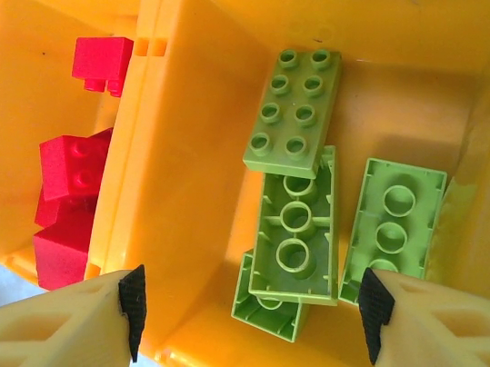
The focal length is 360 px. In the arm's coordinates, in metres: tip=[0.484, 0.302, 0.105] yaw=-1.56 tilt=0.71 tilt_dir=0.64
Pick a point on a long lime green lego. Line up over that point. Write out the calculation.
Long lime green lego: at (295, 249)
Where the gripper would land: (310, 257)
Error right in the picture ≈ -0.007 m
Error up in the picture ≈ 0.002 m
Picture right, in the arm's axes = (cos(yaw), sin(yaw)) = (cos(-1.56), sin(-1.56)) = (0.011, -1.000)
Picture up, in the arm's axes = (-sin(yaw), cos(yaw)) = (1.000, 0.011)
Move = error right · picture right + error up · picture up = -0.007 · (0.011, -1.000) + 0.002 · (1.000, 0.011) = (0.002, 0.007) m
Target = tip + move = (0.484, 0.302) + (0.002, 0.007) = (0.486, 0.309) m
Length of the move = √(0.002² + 0.007²) = 0.007 m
Lined up already (within 0.02 m)? 0.007 < 0.02, so yes
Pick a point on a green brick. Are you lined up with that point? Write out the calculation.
Green brick: at (287, 140)
Where the gripper would land: (310, 257)
Error right in the picture ≈ -0.009 m
Error up in the picture ≈ 0.047 m
Picture right, in the arm's axes = (cos(yaw), sin(yaw)) = (cos(-1.56), sin(-1.56)) = (0.011, -1.000)
Picture up, in the arm's axes = (-sin(yaw), cos(yaw)) = (1.000, 0.011)
Move = error right · picture right + error up · picture up = -0.009 · (0.011, -1.000) + 0.047 · (1.000, 0.011) = (0.047, 0.010) m
Target = tip + move = (0.484, 0.302) + (0.047, 0.010) = (0.531, 0.312) m
Length of the move = √(0.047² + 0.010²) = 0.048 m
Lined up (within 0.02 m)? 0.048 ≥ 0.02, so no
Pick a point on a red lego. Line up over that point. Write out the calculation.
Red lego: at (101, 57)
Where the gripper would land: (310, 257)
Error right in the picture ≈ -0.086 m
Error up in the picture ≈ 0.086 m
Picture right, in the arm's axes = (cos(yaw), sin(yaw)) = (cos(-1.56), sin(-1.56)) = (0.011, -1.000)
Picture up, in the arm's axes = (-sin(yaw), cos(yaw)) = (1.000, 0.011)
Move = error right · picture right + error up · picture up = -0.086 · (0.011, -1.000) + 0.086 · (1.000, 0.011) = (0.085, 0.087) m
Target = tip + move = (0.484, 0.302) + (0.085, 0.087) = (0.569, 0.389) m
Length of the move = √(0.085² + 0.087²) = 0.122 m
Lined up already (within 0.02 m)? 0.122 ≥ 0.02, so no
